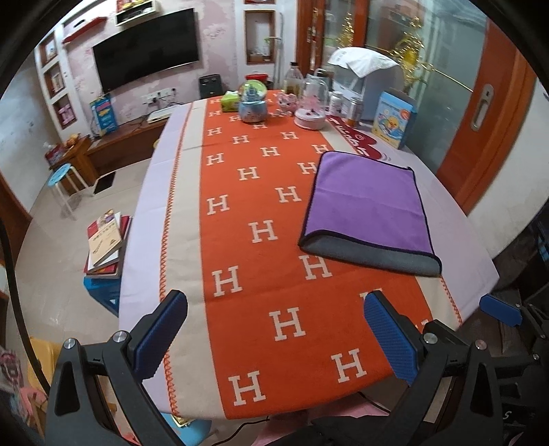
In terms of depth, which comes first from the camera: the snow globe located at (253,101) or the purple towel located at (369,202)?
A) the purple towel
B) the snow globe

A

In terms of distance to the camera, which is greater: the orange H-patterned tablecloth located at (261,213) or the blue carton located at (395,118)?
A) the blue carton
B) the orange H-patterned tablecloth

A

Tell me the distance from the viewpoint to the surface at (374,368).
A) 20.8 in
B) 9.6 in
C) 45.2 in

B

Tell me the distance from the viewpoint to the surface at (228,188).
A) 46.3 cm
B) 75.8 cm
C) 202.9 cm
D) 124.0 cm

A

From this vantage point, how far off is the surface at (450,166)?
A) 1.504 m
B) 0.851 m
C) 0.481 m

C

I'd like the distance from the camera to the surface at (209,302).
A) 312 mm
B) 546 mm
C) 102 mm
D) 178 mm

A

